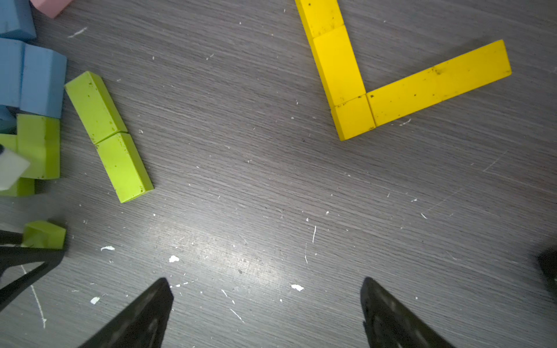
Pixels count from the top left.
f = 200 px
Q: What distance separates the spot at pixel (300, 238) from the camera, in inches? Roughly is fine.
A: 8 inches
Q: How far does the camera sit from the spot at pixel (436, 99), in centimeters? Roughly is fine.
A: 17 centimeters
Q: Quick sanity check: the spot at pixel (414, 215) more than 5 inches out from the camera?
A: yes
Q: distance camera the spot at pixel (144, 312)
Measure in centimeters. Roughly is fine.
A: 7 centimeters
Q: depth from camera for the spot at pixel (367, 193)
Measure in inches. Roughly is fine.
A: 8 inches
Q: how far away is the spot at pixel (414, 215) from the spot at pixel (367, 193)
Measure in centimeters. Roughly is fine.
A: 5 centimeters
